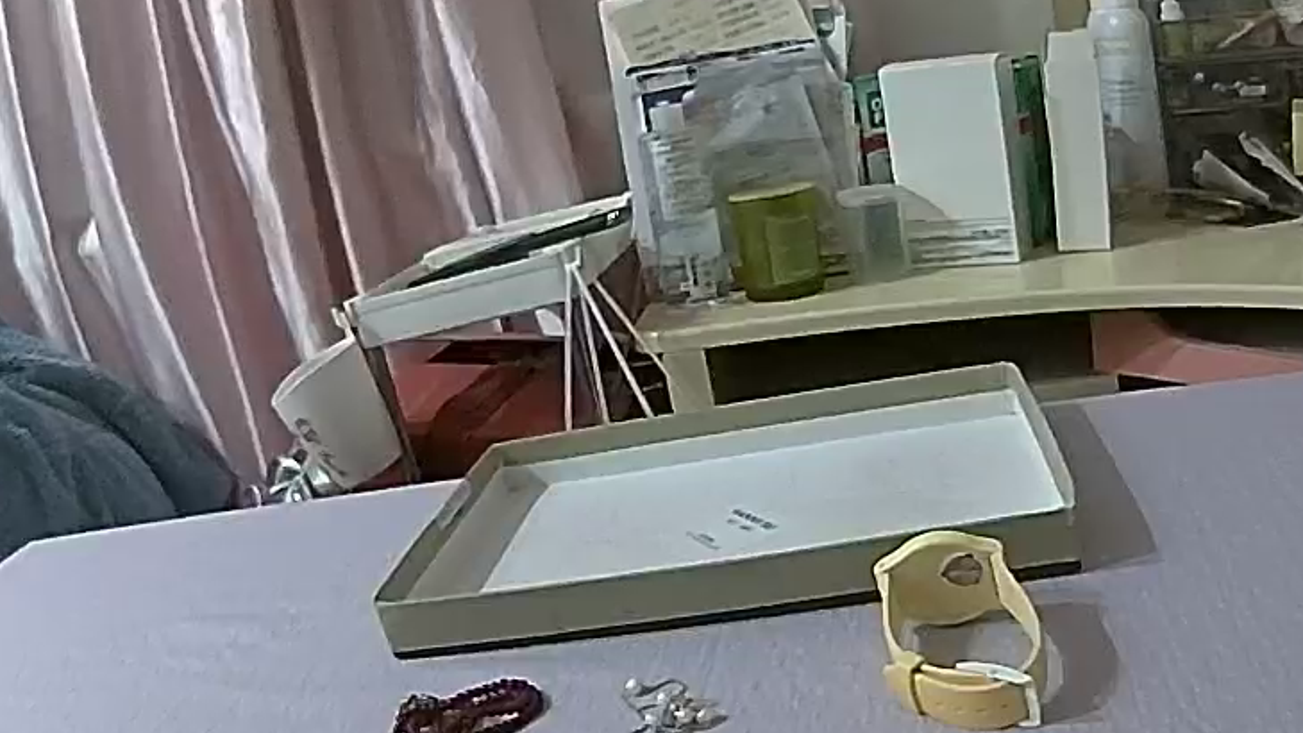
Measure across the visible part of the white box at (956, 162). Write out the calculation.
Actual size ≈ 11.8 cm
Endpoints: (892, 171), (1023, 153)
Apparent size = √((1023 - 892)² + (171 - 153)²) = 132 px
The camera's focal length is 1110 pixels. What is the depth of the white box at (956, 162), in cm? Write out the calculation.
Distance = focal length × actual size / apparent size = 1110 × 11.8 / 132 = 99.2 cm
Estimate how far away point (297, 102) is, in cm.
116.3
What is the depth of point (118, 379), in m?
1.326
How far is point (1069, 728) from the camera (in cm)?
33.5
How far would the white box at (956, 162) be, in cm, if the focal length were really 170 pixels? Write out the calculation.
Distance = focal length × actual size / apparent size = 170 × 11.8 / 132 = 15.2 cm
